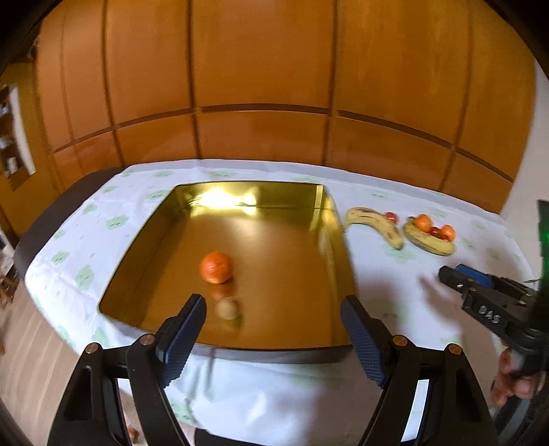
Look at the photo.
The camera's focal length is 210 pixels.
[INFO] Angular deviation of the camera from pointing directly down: 51°
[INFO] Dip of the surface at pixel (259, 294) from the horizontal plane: 1°
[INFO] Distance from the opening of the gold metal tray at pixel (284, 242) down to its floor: 0.053 m
